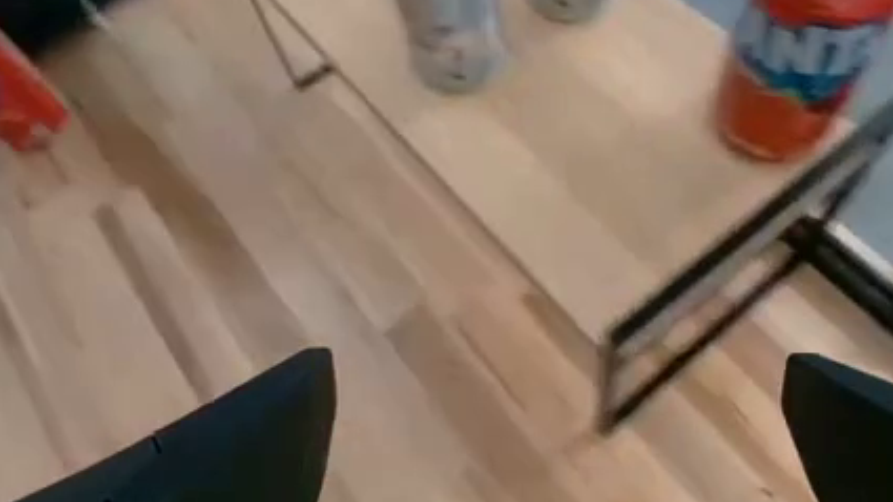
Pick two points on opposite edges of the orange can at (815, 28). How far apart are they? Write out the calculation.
Real size ≈ 5.8 cm
Opposite edges: (745, 9), (879, 46)
Size in pixels = √((879 - 745)² + (46 - 9)²) = 139 px
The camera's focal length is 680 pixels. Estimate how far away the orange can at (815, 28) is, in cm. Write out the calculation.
Distance from the camera = focal length × real size / size in pixels = 680 × 5.8 / 139 = 28.4 cm
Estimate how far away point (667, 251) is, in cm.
35.5
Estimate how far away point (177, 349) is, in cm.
50.6
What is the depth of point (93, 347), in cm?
51.1
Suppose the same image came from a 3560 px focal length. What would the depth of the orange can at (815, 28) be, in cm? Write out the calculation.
Distance from the camera = focal length × real size / size in pixels = 3560 × 5.8 / 139 = 148.5 cm
